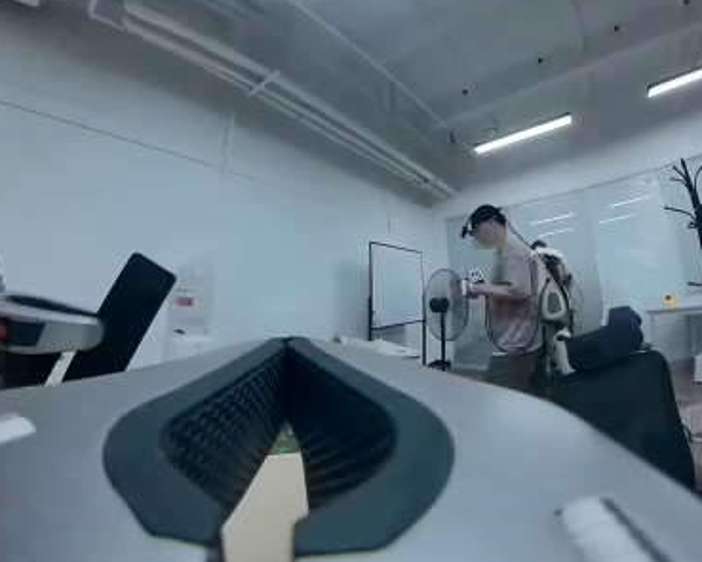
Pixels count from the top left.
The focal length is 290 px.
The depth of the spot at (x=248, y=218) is 226 centimetres.
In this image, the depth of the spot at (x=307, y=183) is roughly 279 centimetres.
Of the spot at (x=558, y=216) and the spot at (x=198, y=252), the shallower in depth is the spot at (x=198, y=252).
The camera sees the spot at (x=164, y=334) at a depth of 175 centimetres.
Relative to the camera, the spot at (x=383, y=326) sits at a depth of 317 centimetres.
